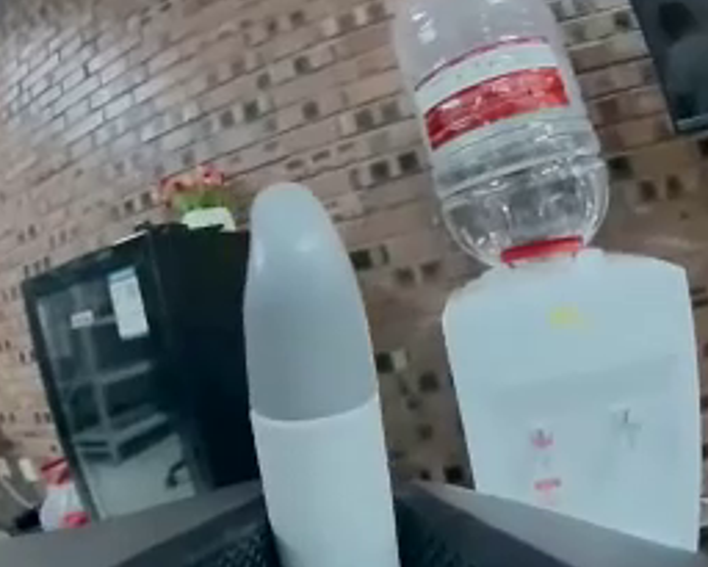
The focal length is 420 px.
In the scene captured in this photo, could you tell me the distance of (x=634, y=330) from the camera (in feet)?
1.453

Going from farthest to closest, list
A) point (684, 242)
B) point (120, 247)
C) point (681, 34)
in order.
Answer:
point (684, 242)
point (120, 247)
point (681, 34)

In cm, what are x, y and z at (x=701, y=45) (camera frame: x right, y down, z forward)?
(44.5, -29.7, 39.2)

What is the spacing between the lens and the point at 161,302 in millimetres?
613

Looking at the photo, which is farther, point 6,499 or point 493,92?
point 6,499

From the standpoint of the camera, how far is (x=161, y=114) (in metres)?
1.061

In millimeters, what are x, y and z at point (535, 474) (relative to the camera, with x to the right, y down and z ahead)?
(237, 253, 503)

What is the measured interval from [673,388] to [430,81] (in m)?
0.516

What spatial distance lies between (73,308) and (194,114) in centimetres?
62.0

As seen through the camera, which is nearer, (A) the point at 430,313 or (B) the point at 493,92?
(B) the point at 493,92

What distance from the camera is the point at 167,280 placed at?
2.054ft

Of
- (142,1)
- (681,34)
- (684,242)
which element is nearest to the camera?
(681,34)

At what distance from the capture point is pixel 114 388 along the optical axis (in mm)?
666

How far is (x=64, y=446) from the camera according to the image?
0.745 m

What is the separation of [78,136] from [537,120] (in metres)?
1.344

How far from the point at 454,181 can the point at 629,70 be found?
1.877ft

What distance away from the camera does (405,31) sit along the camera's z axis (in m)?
0.580

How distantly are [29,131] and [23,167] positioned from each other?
5.26 inches

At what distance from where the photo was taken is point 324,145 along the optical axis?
945mm

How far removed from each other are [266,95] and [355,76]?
23.1cm

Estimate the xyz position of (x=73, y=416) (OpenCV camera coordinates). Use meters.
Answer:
(-0.549, 0.267, 0.717)

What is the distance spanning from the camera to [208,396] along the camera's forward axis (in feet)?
2.170

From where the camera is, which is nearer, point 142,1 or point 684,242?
point 684,242
